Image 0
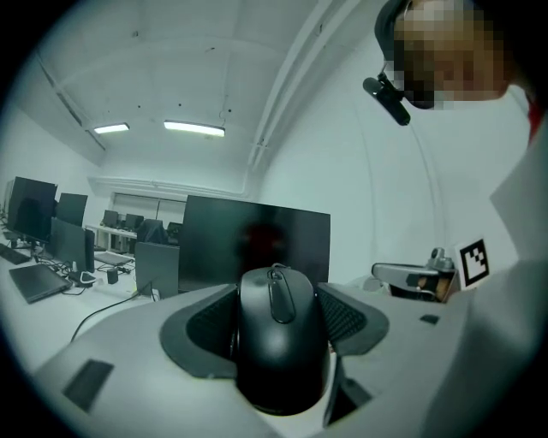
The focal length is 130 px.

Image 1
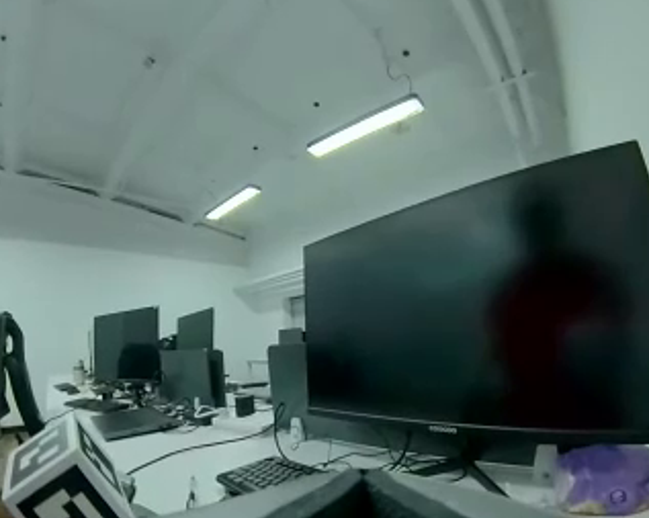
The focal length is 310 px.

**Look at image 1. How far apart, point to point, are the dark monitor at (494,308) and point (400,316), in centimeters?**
15.4

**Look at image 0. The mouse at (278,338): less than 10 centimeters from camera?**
Yep.

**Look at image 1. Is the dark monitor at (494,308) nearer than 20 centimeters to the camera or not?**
Nope.

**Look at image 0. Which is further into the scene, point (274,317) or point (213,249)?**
point (213,249)

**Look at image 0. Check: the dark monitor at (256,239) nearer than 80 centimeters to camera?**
Yep.

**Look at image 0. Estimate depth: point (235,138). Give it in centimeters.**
280.0

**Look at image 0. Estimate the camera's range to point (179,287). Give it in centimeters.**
37.2

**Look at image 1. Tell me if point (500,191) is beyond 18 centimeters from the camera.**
Yep.

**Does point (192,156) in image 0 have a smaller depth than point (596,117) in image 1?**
Nope.

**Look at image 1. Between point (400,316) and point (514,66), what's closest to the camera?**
point (400,316)

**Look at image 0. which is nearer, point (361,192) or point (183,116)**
point (361,192)

